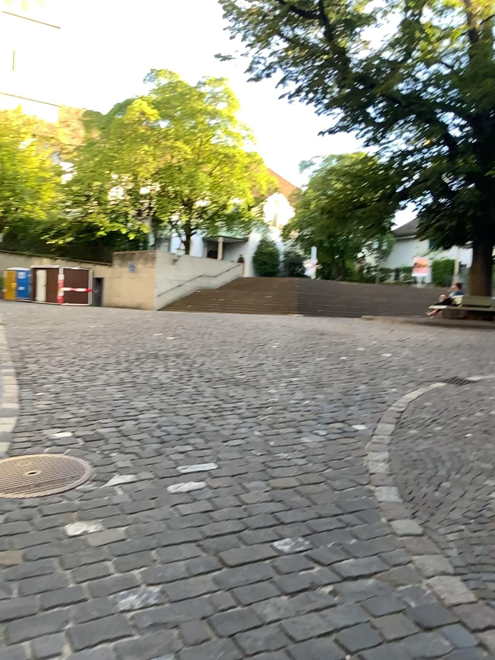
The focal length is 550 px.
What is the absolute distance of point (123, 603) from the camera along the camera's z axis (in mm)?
2160

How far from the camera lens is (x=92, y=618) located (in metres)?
2.06

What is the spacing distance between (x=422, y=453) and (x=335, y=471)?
0.80 metres

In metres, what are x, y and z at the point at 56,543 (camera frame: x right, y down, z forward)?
(-0.89, 1.04, 2.58)

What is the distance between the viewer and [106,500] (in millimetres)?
3064

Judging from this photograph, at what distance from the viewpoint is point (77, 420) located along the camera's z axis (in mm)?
4516

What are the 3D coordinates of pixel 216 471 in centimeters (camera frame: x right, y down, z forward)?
(-19, 97, 356)

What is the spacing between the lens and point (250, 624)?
2.08 metres

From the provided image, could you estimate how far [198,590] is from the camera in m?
2.28

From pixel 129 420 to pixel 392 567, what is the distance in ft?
8.63

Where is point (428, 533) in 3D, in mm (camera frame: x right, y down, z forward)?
(957, 1113, 2889)

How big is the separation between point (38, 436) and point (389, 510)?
102 inches

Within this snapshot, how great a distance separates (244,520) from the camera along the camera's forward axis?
2.91m

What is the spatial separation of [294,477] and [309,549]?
0.91 meters

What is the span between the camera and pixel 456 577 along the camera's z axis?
8.13ft

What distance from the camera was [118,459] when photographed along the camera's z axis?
3699mm
